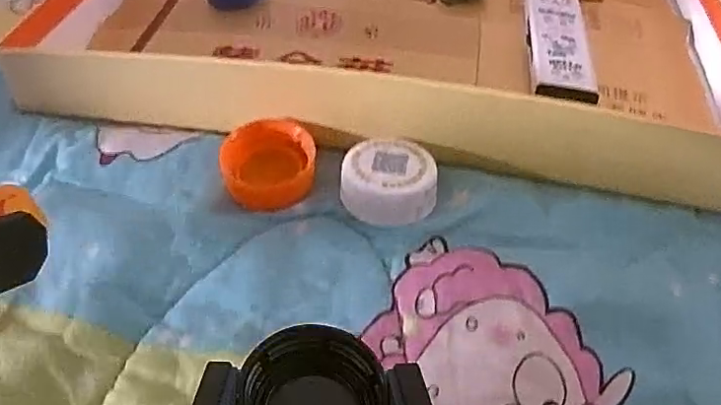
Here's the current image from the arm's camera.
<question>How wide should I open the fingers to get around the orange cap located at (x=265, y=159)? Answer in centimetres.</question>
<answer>About 3.1 cm, judging by the image.</answer>
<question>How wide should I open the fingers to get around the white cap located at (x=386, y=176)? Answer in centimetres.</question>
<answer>About 2.9 cm, judging by the image.</answer>
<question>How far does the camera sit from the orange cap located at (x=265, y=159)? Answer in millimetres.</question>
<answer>Roughly 204 mm.</answer>
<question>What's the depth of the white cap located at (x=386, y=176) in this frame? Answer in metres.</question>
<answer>Around 0.181 m.</answer>
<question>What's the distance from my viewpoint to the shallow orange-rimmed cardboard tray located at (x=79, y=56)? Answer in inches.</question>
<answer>Maybe 8.1 in.</answer>
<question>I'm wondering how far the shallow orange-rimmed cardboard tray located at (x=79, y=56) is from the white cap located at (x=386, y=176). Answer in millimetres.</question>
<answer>About 120 mm, straight-line.</answer>
